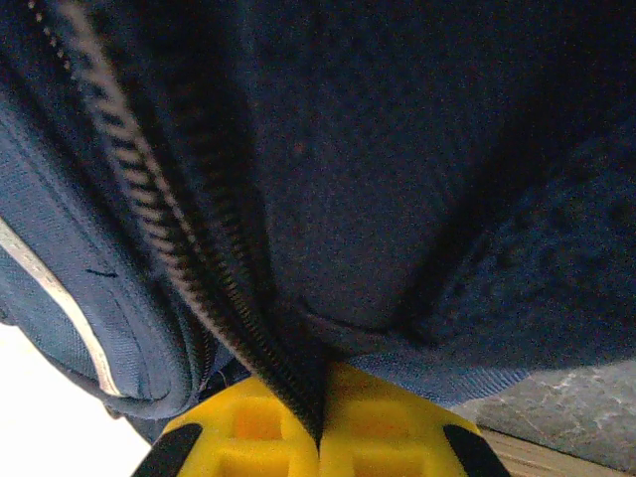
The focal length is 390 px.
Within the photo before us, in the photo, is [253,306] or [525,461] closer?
[253,306]

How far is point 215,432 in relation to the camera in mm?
61

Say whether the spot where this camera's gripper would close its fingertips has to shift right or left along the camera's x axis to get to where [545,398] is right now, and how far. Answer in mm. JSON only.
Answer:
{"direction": "right", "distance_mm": 60}

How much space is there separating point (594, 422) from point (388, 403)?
65 mm

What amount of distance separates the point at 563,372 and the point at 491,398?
0.089 feet

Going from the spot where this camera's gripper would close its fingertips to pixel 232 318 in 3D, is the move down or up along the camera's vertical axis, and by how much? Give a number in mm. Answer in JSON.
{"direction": "up", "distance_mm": 22}

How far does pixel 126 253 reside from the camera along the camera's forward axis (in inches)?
3.25

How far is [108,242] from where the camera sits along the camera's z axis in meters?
0.081

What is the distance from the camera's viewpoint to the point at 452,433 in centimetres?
6.1

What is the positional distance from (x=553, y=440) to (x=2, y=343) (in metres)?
0.647

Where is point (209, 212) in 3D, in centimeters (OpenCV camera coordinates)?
(-1.5, -0.3, 5.2)

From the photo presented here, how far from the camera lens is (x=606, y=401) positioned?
92 mm

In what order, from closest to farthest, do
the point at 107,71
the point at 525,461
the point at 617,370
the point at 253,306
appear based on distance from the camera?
the point at 107,71 < the point at 253,306 < the point at 617,370 < the point at 525,461

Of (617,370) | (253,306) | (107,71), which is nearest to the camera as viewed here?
(107,71)

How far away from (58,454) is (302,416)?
0.636 meters

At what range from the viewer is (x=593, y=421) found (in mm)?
98

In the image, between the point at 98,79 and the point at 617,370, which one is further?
the point at 617,370

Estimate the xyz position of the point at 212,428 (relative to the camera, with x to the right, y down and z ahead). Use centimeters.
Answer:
(-1.8, 3.1, 6.2)

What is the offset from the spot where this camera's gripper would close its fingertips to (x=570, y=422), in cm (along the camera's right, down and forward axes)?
(6.6, 1.5, 0.9)

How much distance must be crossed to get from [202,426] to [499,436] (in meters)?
0.102

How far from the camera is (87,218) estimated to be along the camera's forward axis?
0.077m

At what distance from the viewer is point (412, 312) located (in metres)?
0.068

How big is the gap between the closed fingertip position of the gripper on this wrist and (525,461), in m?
0.079

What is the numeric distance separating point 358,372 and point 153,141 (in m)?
0.063

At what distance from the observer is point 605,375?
0.291 feet

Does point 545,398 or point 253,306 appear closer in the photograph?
point 253,306

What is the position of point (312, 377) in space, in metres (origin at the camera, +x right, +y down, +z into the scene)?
(-0.002, 0.027, 0.073)
